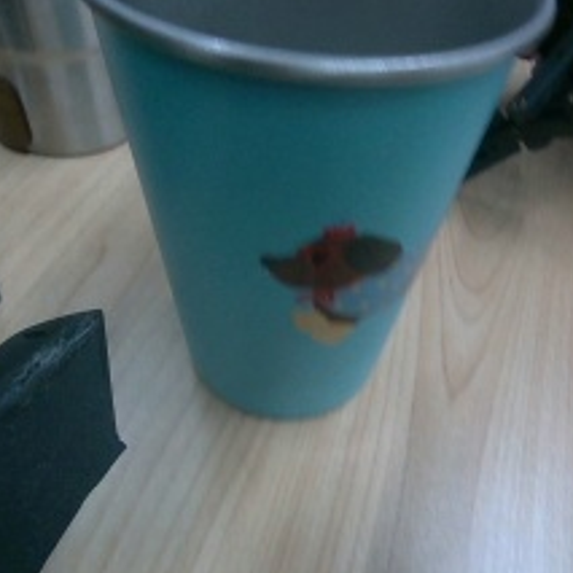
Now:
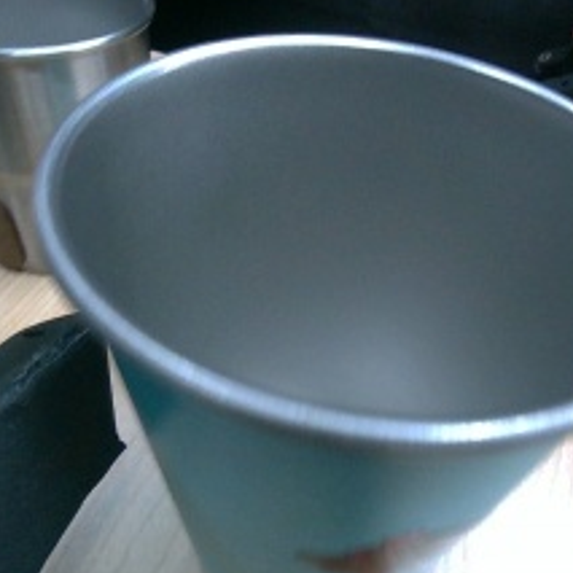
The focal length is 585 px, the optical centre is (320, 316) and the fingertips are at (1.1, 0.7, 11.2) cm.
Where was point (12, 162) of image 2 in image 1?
[17, 41]
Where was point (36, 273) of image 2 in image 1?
[41, 153]
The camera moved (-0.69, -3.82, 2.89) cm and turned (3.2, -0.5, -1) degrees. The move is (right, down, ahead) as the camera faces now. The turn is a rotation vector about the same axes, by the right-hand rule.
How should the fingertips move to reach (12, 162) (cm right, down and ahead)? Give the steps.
In image 1: (17, 41)
Lens distortion: small
Without the rotation = (17, 41) rotated by (-3.2, 0.5, 1) degrees = (35, 76)
Parallax in y = 76 - 162 = -86 px
Pixels from centre = 76 - 316 = -240 px
Depth = (focal length * move down - pixels from centre * move ahead) / parallax = (585 * (-3.82) - (-240) * 2.89) / (-86) = (-2234.7 - (-693.6)) / (-86) = -1541.1 / (-86) = 17.9 cm
Right of the camera = (x - centre x) * depth / focal length = (12 - 320) * 17.9 / 585 = -9.4 cm
Down from the camera = (y - centre y) * depth / focal length = (162 - 316) * 17.9 / 585 = -4.7 cm
Offset = (right, down, depth) - fingertips = (-9.4, -4.7, 17.9) - (1.1, 0.7, 11.2) = (-10.5, -5.4, 6.7) cm
Would the fingertips close on that exact spot? no
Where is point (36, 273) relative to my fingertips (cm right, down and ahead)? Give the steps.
In image 1: (41, 153)
Lens distortion: small
Without the rotation = (41, 153) rotated by (-3.2, 0.5, 1) degrees = (54, 184)
Parallax in y = 184 - 273 = -89 px
Pixels from centre = 184 - 316 = -132 px
Depth = (focal length * move down - pixels from centre * move ahead) / parallax = (585 * (-3.82) - (-132) * 2.89) / (-89) = (-2234.7 - (-381.48)) / (-89) = -1853.22 / (-89) = 20.8 cm
Right of the camera = (x - centre x) * depth / focal length = (36 - 320) * 20.8 / 585 = -10.1 cm
Down from the camera = (y - centre y) * depth / focal length = (273 - 316) * 20.8 / 585 = -1.5 cm
Offset = (right, down, depth) - fingertips = (-10.1, -1.5, 20.8) - (1.1, 0.7, 11.2) = (-11.2, -2.2, 9.6) cm
Would the fingertips close on that exact spot? no
